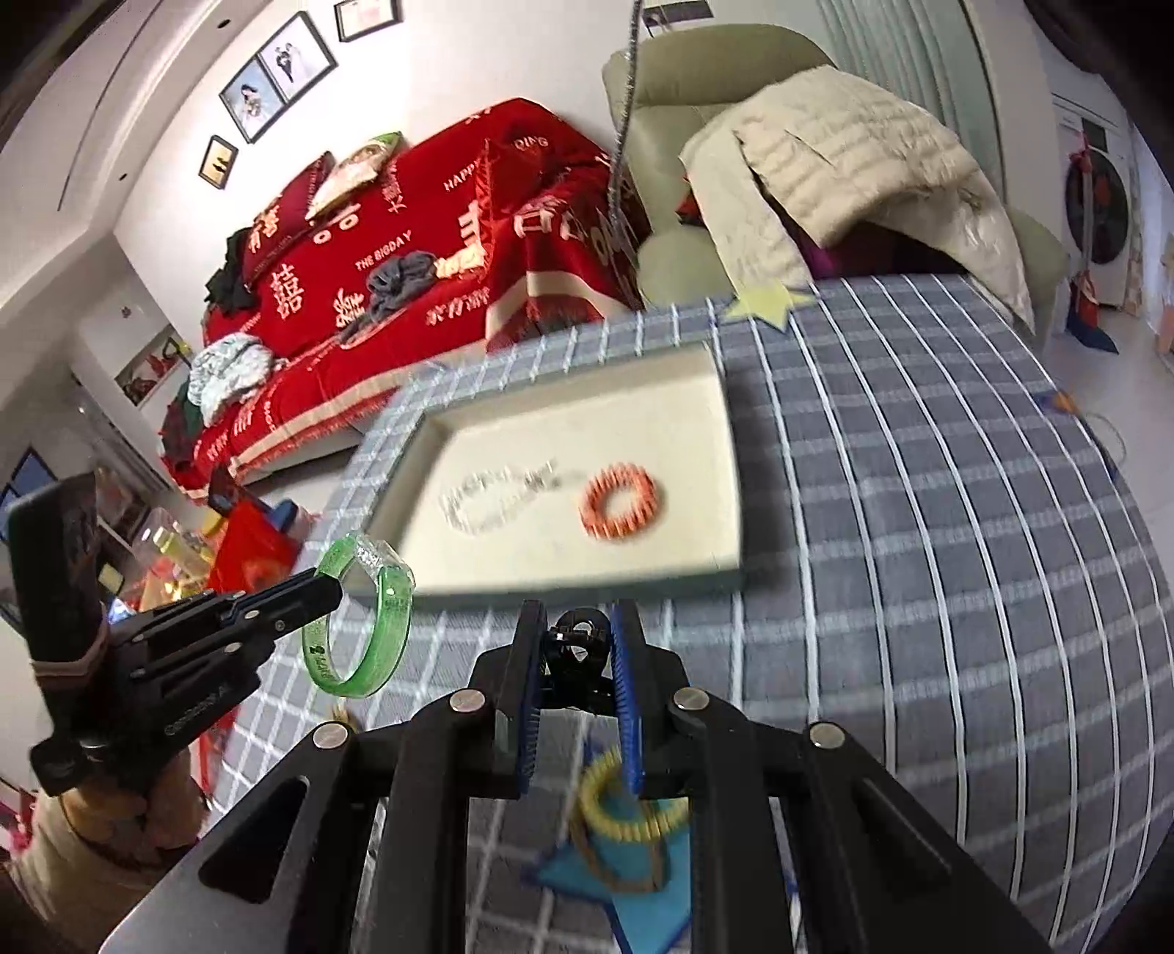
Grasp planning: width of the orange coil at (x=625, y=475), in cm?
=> My estimate is 5.2 cm.
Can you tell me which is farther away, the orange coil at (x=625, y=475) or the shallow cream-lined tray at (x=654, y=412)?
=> It would be the shallow cream-lined tray.
